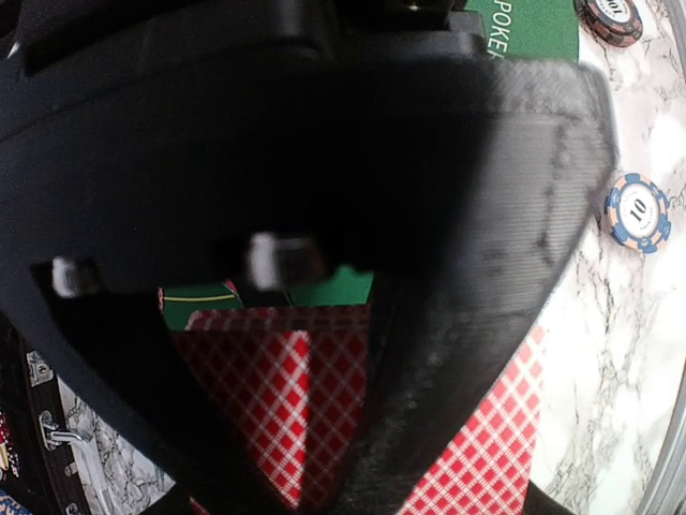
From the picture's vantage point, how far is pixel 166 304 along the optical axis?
0.644ft

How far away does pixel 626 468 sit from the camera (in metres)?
0.162

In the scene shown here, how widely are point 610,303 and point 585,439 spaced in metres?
0.083

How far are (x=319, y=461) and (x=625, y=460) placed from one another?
232 millimetres

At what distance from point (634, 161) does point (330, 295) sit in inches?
7.36

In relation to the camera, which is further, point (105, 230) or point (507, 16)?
point (507, 16)

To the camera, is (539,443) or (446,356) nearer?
(446,356)

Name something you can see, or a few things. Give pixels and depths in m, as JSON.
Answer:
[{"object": "red-backed playing cards", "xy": [268, 418], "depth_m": 0.052}]

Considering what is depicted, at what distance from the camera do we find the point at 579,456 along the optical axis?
16.7 centimetres

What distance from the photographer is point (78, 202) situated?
2.3 cm

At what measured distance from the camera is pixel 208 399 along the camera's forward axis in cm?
4.8

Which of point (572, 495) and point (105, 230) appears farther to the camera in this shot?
point (572, 495)

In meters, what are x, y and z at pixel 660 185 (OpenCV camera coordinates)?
(0.181, -0.046, 0.153)

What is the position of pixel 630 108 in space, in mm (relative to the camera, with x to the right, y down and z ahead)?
(164, -91, 153)

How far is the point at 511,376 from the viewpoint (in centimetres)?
4.9

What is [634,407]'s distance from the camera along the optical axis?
0.526 ft

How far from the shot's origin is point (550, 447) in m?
0.170

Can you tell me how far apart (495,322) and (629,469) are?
25.4 centimetres
